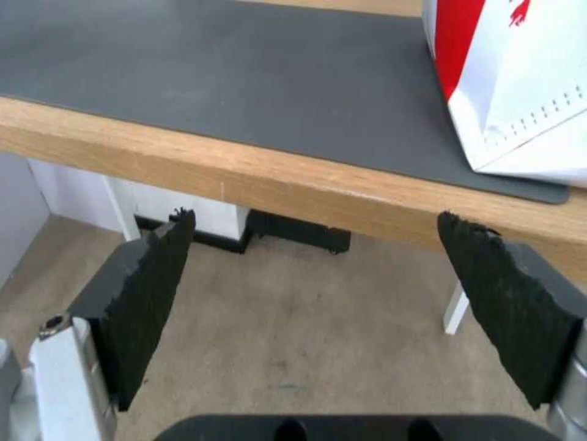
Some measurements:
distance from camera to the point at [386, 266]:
1251 millimetres
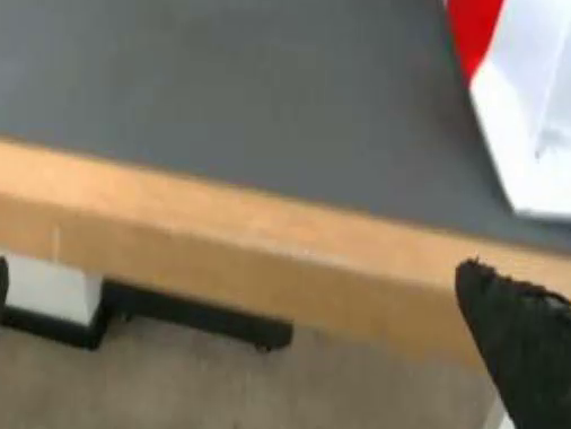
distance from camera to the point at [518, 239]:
209 millimetres
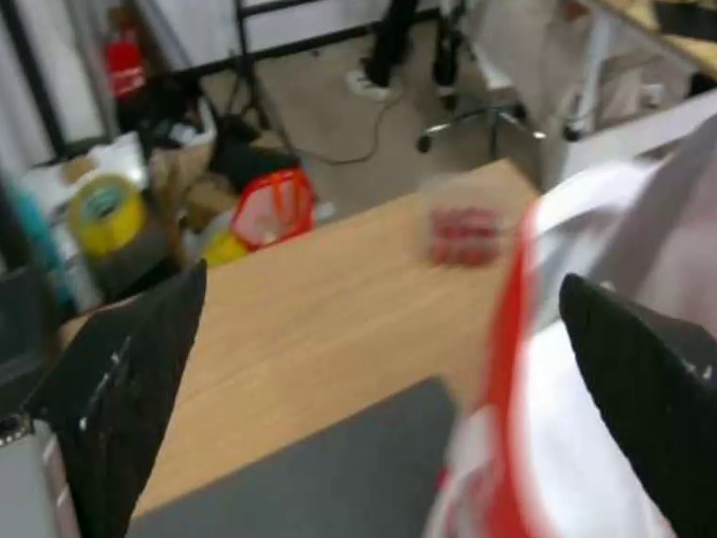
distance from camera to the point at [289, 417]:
520 millimetres
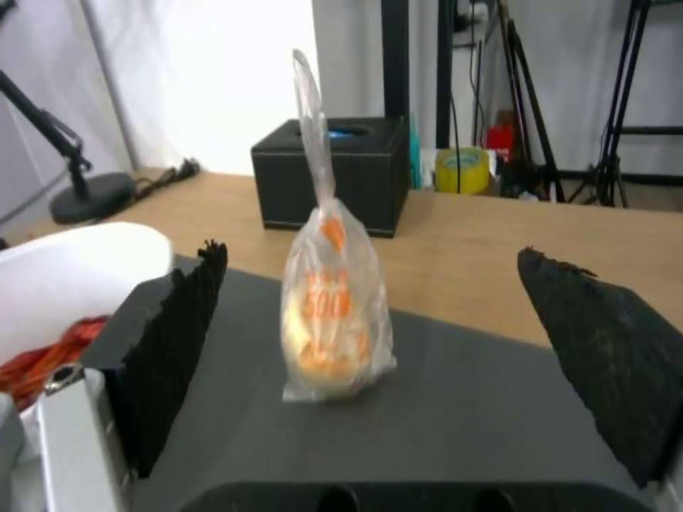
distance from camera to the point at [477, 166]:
776 millimetres
